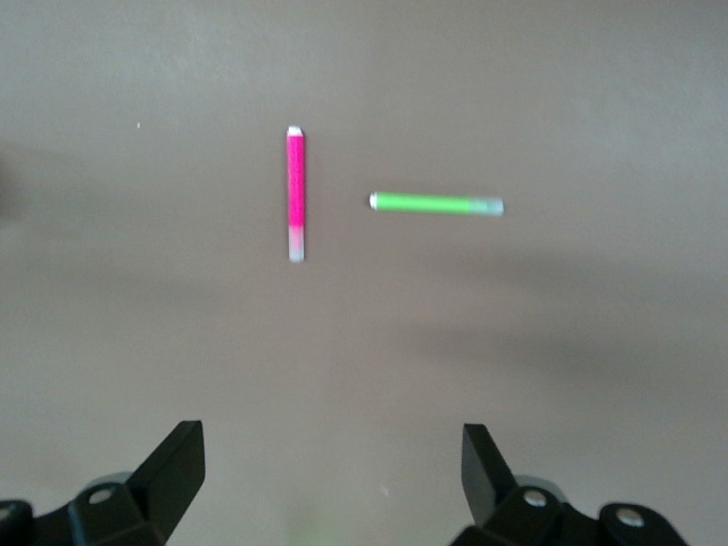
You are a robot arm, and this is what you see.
**Could you figure out which of the spot at pixel 536,374 and the spot at pixel 358,524 is farther away?**
The spot at pixel 358,524.

**What's the 3D distance the spot at pixel 316,213 to the spot at pixel 377,93 (m)?**
0.13 metres.

**Need depth of the spot at pixel 316,213 from the camera. (Unit: m)**
0.46 metres.

**What's the camera's distance to the spot at pixel 323,223 (m)?**
0.46 metres.

